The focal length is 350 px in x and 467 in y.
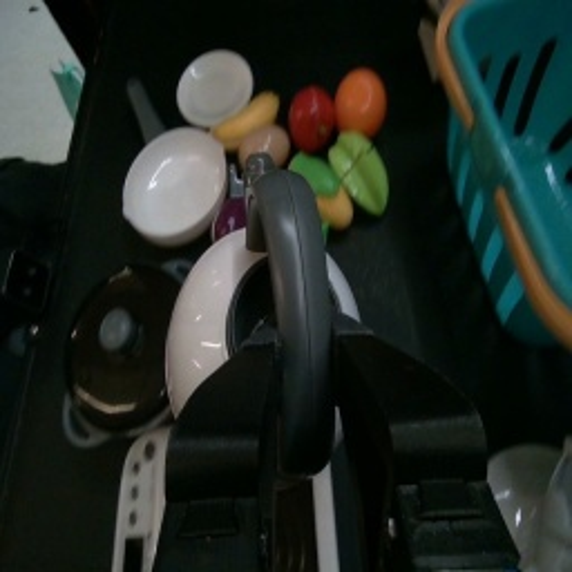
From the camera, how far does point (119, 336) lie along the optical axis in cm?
26.9

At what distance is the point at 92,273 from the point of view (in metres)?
0.383

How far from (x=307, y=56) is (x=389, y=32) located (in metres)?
0.115

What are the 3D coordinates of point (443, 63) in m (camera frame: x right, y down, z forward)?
(0.125, -0.133, 0.279)

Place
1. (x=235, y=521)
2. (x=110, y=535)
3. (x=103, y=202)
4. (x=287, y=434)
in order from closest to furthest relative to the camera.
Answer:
(x=235, y=521)
(x=287, y=434)
(x=110, y=535)
(x=103, y=202)

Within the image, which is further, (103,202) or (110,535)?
(103,202)

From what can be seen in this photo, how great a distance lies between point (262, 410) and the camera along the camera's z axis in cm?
7.9

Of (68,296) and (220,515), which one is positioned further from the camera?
(68,296)

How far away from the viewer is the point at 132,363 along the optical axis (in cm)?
27.4

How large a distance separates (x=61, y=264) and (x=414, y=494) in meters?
0.427

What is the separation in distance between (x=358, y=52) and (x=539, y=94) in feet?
0.702

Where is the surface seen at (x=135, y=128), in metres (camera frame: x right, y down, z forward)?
(-0.197, -0.151, 0.450)

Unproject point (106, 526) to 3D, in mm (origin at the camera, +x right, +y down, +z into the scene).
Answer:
(-155, 155, 297)

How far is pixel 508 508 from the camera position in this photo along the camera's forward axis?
10.23 inches

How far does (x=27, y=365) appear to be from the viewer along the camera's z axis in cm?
35.1

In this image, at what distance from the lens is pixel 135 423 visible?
0.265 metres

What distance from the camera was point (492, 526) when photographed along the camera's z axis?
0.066 m

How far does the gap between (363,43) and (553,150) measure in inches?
9.70

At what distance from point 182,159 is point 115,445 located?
0.237 meters

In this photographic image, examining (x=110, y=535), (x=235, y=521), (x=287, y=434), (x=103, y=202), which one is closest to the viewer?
(x=235, y=521)

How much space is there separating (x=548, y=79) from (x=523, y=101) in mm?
23

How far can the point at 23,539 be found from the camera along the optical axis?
0.981ft

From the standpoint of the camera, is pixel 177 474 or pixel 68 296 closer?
pixel 177 474
